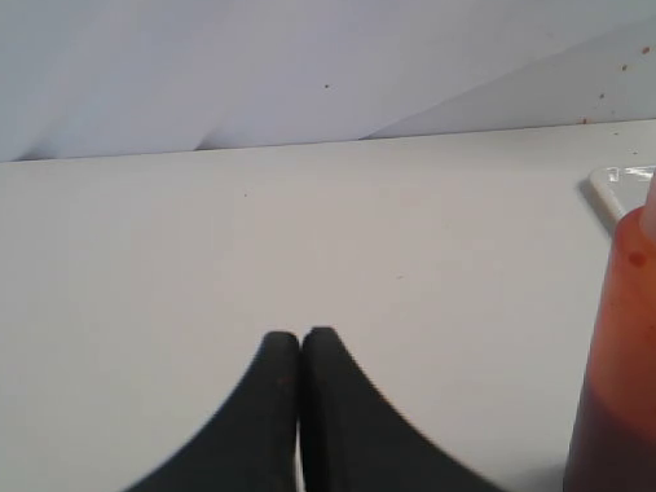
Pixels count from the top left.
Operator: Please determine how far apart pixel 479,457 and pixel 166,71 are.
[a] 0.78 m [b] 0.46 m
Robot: b
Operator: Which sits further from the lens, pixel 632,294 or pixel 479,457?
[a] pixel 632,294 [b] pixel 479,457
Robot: b
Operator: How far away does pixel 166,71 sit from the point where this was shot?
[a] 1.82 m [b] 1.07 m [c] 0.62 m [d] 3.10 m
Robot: c
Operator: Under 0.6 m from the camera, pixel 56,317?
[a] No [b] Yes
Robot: b
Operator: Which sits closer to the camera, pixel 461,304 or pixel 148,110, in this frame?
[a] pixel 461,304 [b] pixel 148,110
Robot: a
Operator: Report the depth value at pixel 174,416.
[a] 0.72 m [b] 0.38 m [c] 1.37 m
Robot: b
